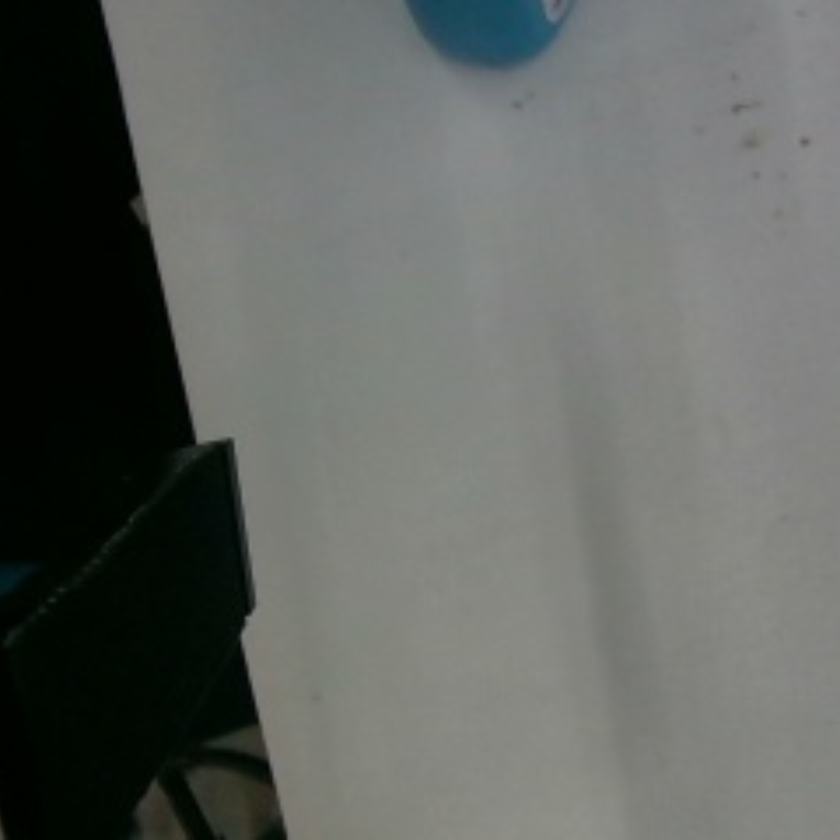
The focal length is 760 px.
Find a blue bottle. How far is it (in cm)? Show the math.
Location: (498, 43)
Edges: (425, 33), (554, 33)
Size in the image = 554 - 425 = 129 px
Real size ≈ 3.7 cm
Distance from the camera = focal length * real size / size in the image = 760 * 3.7 / 129 = 21.8 cm
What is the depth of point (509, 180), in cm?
22.8
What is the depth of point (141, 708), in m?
0.075
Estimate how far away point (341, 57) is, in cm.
23.3
